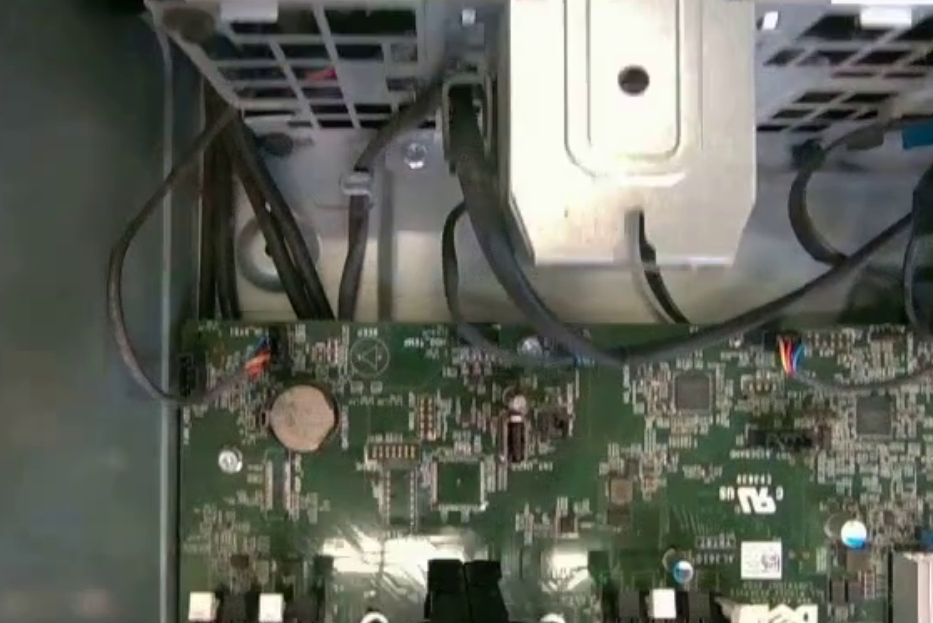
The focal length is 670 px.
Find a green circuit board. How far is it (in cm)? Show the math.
Position in the image: (603, 481)
Edge pixels: (179, 495), (921, 533)
Apparent size = sqrt((921 - 179)^2 + (533 - 495)^2) = 743 px
True size: about 23.6 cm
Depth = focal length * true size / apparent size = 670 * 23.6 / 743 = 21.3 cm
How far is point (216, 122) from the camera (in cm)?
19.5
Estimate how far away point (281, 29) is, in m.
0.15
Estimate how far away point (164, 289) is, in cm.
20.2
